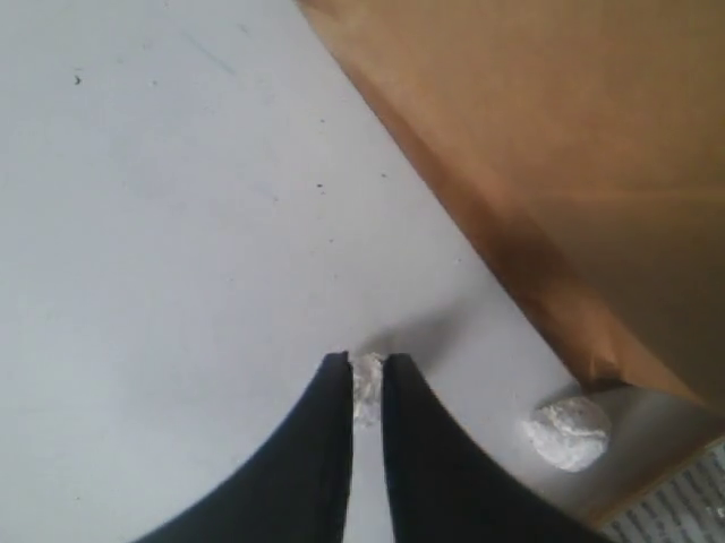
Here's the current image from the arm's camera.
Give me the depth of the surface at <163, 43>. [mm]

The surface at <163, 43> sits about 158mm away.

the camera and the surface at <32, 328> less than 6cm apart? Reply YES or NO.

NO

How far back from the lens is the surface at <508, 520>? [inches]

Close to 2.4in.

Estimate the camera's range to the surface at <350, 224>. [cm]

Approximately 15.8cm.

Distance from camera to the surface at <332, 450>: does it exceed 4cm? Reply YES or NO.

YES

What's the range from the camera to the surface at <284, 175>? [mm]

Approximately 157mm.

